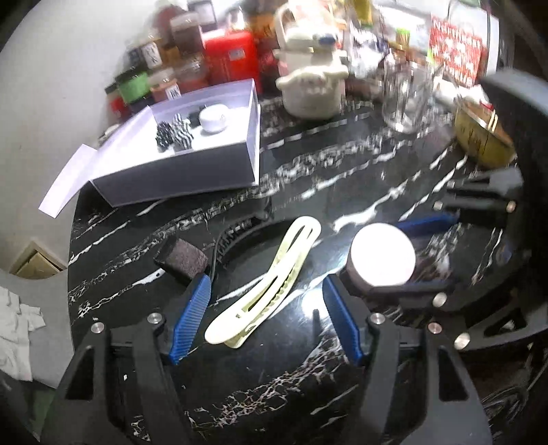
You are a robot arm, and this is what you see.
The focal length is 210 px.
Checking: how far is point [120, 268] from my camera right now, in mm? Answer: 190mm
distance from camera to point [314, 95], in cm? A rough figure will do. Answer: 25cm
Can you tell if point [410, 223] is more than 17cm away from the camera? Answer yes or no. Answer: no
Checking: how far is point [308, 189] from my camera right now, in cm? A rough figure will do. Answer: 22cm
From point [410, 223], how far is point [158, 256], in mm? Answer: 194mm
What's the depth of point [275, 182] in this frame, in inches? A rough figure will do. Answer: 9in
